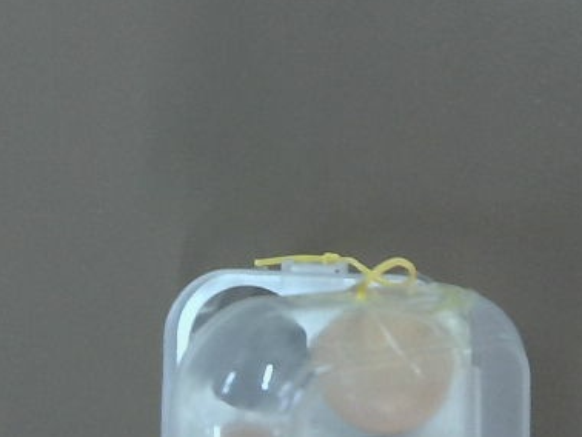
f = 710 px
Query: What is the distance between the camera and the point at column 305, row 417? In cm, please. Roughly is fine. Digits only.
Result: 22
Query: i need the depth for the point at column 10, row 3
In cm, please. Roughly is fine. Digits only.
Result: 31
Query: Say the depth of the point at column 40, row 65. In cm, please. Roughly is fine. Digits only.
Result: 30
